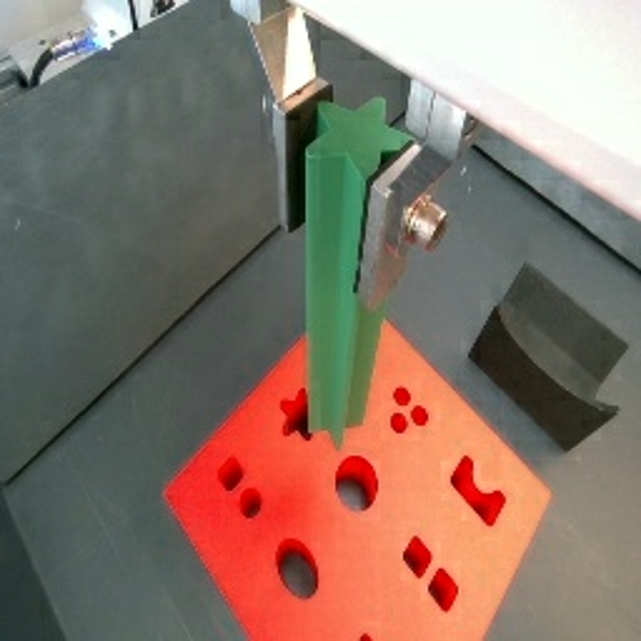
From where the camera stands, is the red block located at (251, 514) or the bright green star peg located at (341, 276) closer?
the bright green star peg

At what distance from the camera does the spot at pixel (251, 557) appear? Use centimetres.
about 30.1 cm

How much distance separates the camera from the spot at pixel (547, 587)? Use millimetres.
about 343 mm

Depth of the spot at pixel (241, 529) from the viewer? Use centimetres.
about 30.9 cm

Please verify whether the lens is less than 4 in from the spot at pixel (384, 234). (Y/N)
N

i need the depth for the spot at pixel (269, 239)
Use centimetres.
about 49.6 cm

